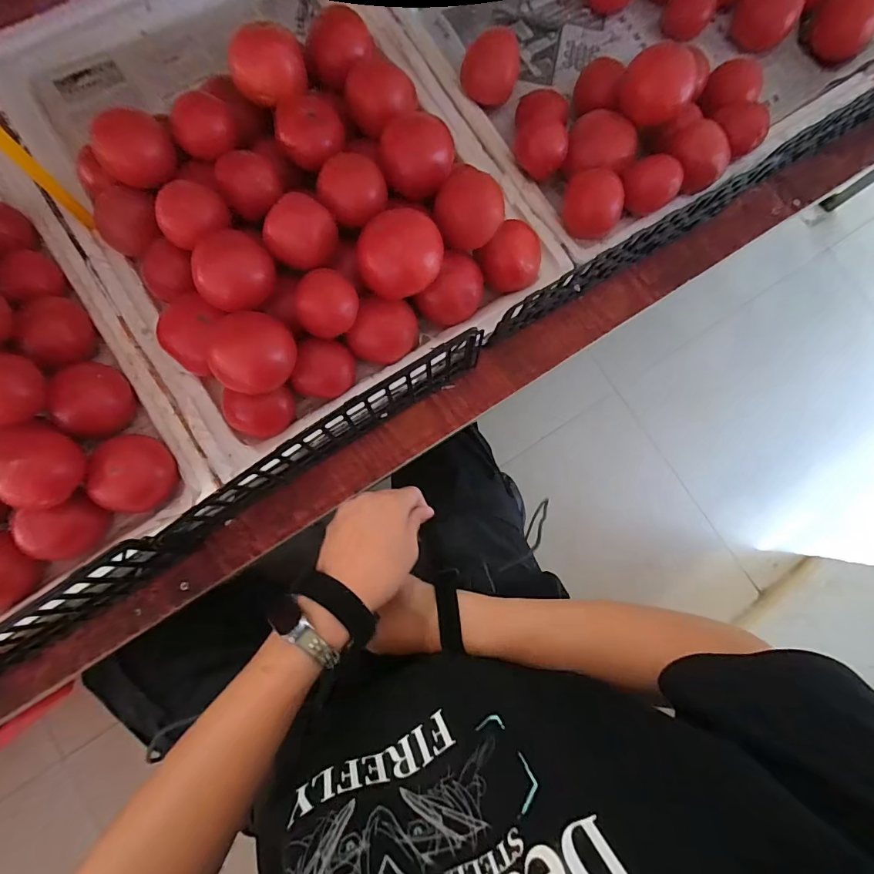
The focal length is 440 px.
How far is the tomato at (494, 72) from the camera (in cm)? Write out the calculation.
Edge pixels: (491, 27), (491, 108)
True size ≈ 9.3 cm
Size in the image = 108 − 27 = 81 px
Distance = focal length × true size ÷ size in the image = 440 × 9.3 ÷ 81 = 50.5 cm
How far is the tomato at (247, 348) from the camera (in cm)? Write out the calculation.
Edge pixels: (207, 353), (297, 353)
True size ≈ 8.8 cm
Size in the image = 297 − 207 = 90 px
Distance = focal length × true size ÷ size in the image = 440 × 8.8 ÷ 90 = 43.0 cm
